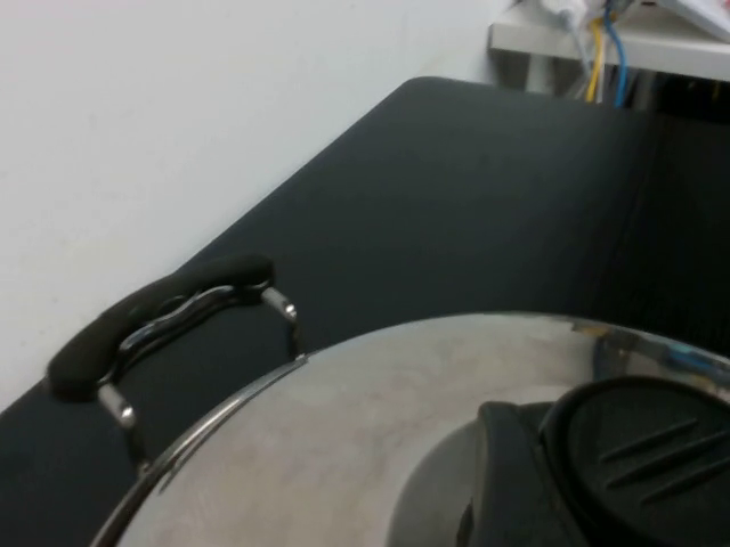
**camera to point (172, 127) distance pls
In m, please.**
0.453

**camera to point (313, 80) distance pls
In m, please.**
0.559

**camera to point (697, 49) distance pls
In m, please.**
0.718

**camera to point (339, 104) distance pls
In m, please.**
0.599

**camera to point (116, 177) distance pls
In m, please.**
0.429

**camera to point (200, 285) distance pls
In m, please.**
0.244

